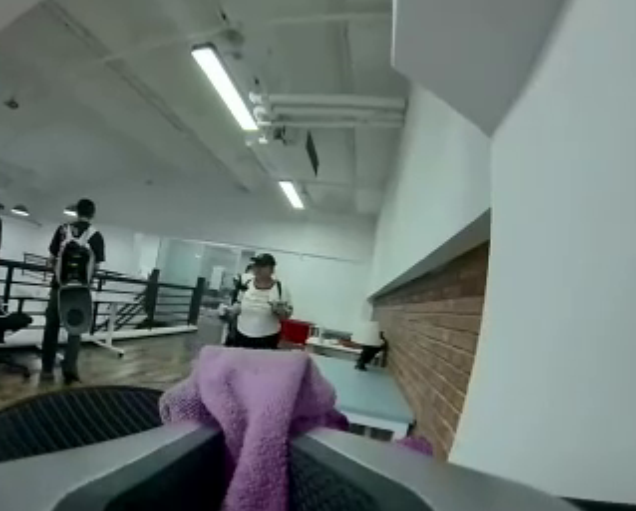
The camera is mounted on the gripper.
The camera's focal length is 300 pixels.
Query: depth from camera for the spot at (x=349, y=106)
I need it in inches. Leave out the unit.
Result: 99.1
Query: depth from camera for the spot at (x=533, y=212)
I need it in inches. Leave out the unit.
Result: 12.9
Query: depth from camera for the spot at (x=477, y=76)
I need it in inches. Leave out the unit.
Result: 15.5
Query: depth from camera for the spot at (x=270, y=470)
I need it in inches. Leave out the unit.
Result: 3.3
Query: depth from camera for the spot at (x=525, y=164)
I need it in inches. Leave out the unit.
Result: 13.9
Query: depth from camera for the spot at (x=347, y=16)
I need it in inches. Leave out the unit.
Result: 74.4
